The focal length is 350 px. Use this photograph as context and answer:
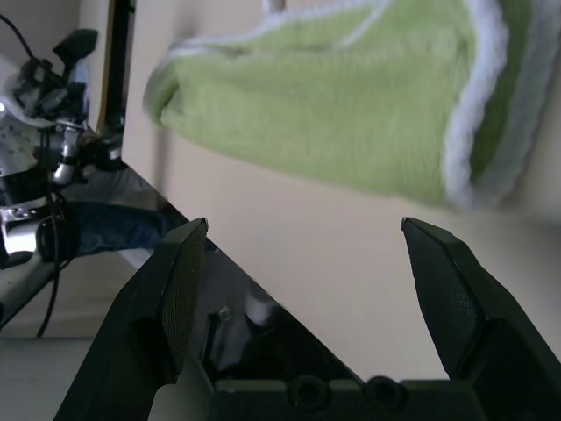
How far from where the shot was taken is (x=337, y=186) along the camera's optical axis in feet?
0.81

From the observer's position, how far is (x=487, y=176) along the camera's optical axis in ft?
0.56

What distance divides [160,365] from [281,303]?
23.0 centimetres

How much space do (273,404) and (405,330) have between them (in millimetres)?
176

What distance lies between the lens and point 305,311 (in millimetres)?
287

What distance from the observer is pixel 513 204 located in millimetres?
164

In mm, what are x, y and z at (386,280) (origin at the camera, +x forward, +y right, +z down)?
(224, 72, 45)

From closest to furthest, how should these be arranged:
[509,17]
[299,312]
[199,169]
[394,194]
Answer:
1. [509,17]
2. [394,194]
3. [299,312]
4. [199,169]

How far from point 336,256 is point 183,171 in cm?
26.7

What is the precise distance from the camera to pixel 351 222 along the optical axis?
24.1 centimetres

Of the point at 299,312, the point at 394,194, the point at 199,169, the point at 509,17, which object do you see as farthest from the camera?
the point at 199,169

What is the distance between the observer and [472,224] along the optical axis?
0.18 metres

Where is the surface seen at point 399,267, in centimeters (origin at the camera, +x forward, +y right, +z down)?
(21.6, 7.8, 3.5)

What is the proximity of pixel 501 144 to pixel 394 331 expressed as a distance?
0.13 m

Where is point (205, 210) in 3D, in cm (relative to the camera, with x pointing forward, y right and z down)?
(40.8, -8.2, -0.1)

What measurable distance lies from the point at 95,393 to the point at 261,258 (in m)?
0.27

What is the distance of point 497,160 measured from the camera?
0.545 ft

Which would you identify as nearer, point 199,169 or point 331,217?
point 331,217

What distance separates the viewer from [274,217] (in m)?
0.31

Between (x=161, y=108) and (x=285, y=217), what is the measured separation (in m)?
0.22

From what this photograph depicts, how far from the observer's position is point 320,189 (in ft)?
0.86

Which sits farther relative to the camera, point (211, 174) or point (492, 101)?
point (211, 174)

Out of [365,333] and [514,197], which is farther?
[365,333]
